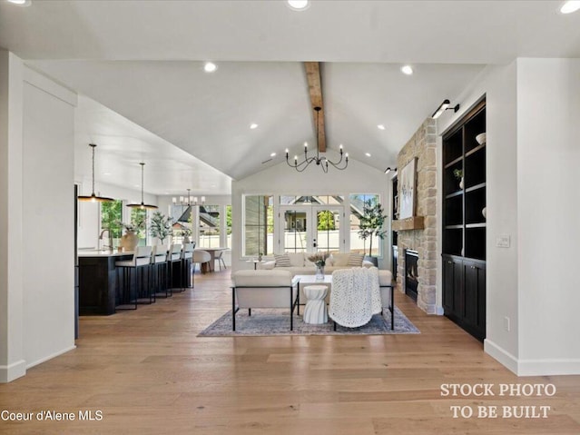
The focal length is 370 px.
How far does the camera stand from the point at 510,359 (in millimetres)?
3119

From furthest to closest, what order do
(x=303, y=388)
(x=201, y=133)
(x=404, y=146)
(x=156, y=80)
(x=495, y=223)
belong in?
(x=404, y=146) > (x=201, y=133) > (x=156, y=80) > (x=495, y=223) > (x=303, y=388)

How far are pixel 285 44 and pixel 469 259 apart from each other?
306 centimetres

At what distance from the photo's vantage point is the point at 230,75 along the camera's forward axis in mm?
4503

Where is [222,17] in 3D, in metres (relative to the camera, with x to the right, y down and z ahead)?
(-0.45, -1.35, 2.49)

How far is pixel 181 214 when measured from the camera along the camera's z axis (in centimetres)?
1364

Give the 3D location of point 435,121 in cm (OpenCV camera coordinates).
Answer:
(210, -139, 533)

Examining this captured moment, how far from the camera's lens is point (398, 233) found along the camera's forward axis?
25.6 feet

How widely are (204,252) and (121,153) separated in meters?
5.11

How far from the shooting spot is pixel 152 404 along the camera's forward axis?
2567mm

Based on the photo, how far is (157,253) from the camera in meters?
6.83

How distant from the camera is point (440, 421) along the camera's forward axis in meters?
2.32

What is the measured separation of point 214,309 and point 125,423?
3.52 meters

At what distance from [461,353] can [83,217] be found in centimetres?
938

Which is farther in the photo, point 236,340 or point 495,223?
point 236,340

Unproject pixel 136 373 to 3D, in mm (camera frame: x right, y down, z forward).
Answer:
(-1307, 1330, 3137)

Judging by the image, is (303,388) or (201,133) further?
(201,133)

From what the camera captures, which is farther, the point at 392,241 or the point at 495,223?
the point at 392,241

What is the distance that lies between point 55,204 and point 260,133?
414 centimetres

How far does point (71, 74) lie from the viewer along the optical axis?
3.50 meters

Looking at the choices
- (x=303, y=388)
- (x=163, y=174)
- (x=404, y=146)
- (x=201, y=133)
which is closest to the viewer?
(x=303, y=388)

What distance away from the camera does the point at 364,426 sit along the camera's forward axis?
227 cm

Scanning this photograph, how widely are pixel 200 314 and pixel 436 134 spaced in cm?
435
